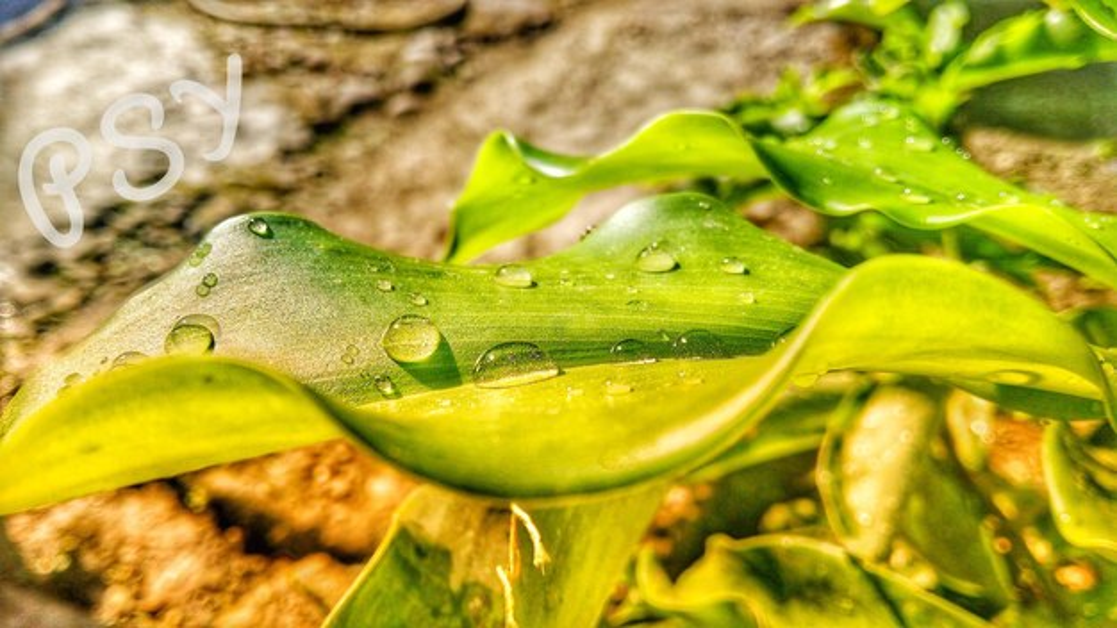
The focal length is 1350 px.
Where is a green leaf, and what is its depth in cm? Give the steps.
Position in the image: (564, 179)
Edge pixels: (454, 211), (743, 136)
Apparent size = √((743 - 454)² + (211 - 136)²) = 299 px
True size ≈ 2.9 cm
Distance = focal length · true size / apparent size = 1350 · 2.9 / 299 = 13.1 cm
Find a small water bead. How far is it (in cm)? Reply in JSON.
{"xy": [512, 366], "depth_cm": 9.9}
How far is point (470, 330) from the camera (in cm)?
10.2
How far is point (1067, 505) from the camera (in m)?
0.107
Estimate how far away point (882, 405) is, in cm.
12.2
